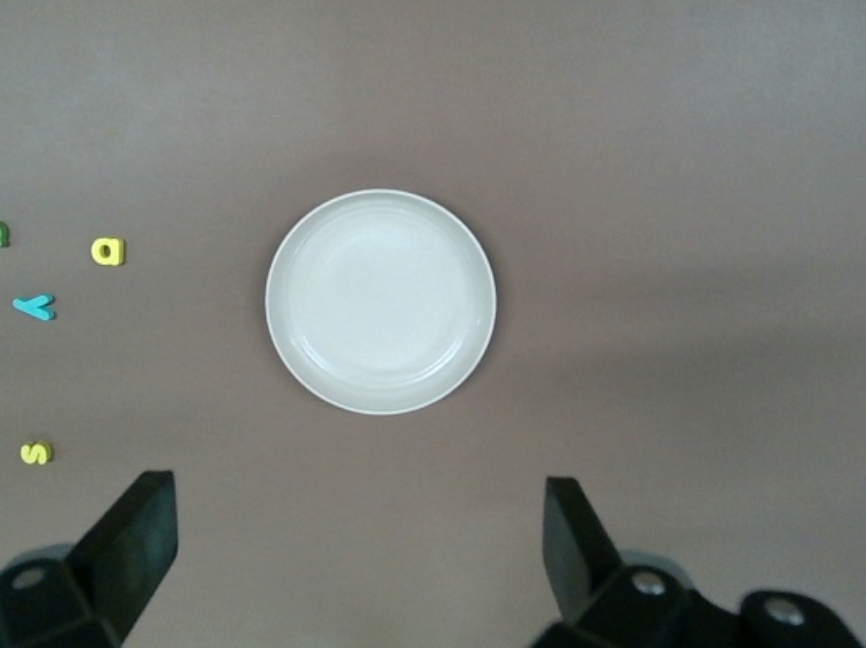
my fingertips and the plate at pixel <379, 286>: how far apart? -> That's about 39.9 cm.
